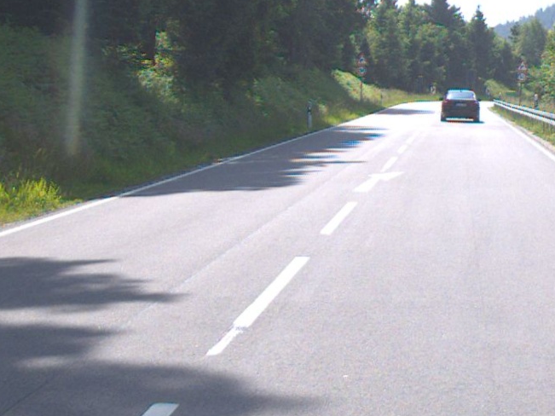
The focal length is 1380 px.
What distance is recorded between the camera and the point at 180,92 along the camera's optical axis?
42992 millimetres

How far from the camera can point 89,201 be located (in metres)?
19.9

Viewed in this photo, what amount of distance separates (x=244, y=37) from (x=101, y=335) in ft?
136

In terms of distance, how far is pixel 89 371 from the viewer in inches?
300

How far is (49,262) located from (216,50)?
3378 centimetres

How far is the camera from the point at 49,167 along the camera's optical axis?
24.3 m

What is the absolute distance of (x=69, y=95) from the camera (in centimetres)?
3023

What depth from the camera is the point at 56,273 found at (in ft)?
39.5

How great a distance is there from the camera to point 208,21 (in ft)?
148

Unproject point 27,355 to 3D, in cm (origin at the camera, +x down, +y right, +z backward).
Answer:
(79, -140, -827)

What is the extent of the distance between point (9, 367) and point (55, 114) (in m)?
20.1

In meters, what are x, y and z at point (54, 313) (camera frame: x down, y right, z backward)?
(0.67, -1.49, -9.81)

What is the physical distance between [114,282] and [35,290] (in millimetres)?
643

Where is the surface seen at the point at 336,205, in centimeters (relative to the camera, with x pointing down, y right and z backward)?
(-2, 75, -1775)

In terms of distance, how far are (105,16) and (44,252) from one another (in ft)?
78.2

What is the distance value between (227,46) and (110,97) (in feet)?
58.2

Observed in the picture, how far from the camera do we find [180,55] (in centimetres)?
4673

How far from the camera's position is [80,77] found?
101ft
